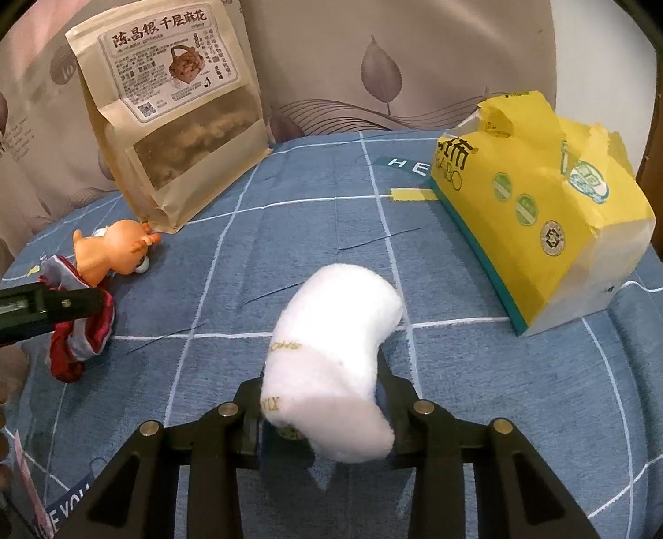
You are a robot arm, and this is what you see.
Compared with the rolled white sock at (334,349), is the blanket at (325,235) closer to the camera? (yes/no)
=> No.
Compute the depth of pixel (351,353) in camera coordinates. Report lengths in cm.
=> It's 8.7 cm away.
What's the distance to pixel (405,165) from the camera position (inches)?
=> Roughly 9.5 in.
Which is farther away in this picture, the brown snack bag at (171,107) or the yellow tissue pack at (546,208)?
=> The brown snack bag, by depth.
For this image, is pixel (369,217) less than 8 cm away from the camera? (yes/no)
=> No.
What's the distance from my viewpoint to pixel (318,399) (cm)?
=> Pixel (318,399) sits about 6.9 cm away.
